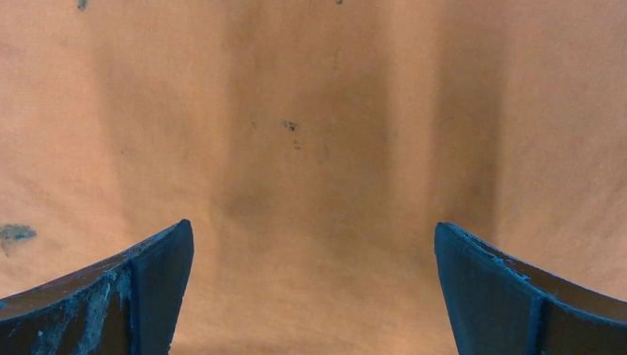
[request] What's the 3D distance point x=355, y=284 to point x=603, y=115? No need to be exact. Don't use digits.
[reply] Eleven centimetres
[request] From where the camera stands, is point x=442, y=151 or point x=408, y=329 closer?
[reply] Point x=442, y=151
[request] Point x=603, y=115 — depth? No need to be exact. Don't use digits.
[reply] Thirteen centimetres
[request] Which is the far one, point x=92, y=284 or point x=63, y=177?
[reply] Point x=63, y=177
